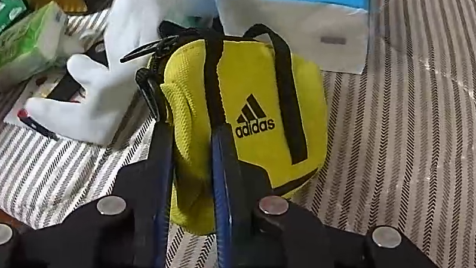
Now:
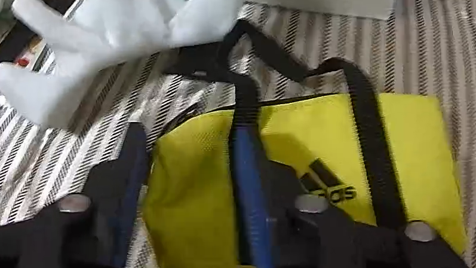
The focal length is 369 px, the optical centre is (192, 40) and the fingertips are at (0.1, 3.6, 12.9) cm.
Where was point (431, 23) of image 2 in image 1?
[397, 75]
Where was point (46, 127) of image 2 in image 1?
[99, 153]
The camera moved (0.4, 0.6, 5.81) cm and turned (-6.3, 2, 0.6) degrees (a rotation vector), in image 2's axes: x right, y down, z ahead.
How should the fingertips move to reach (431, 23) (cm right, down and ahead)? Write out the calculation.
In image 1: (397, 75)
Lens distortion: too large to triangulate
Estimated depth: about 15.7 cm
Right of the camera: about 12.0 cm
Down from the camera: about -0.9 cm
From the fingertips = (right, down, depth) - fingertips = (12.0, -0.9, 15.7) - (0.1, 3.6, 12.9) = (11.9, -4.5, 2.8) cm
If I closed now, would that point be between the fingertips? no
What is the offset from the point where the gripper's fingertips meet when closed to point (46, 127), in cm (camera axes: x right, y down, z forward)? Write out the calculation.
In image 1: (99, 153)
Lens distortion: too large to triangulate
Estimated depth: about 15.8 cm
Right of the camera: about -6.8 cm
Down from the camera: about 4.0 cm
From the fingertips = (right, down, depth) - fingertips = (-6.8, 4.0, 15.8) - (0.1, 3.6, 12.9) = (-6.9, 0.4, 2.9) cm
If I closed now, would that point be between the fingertips? no
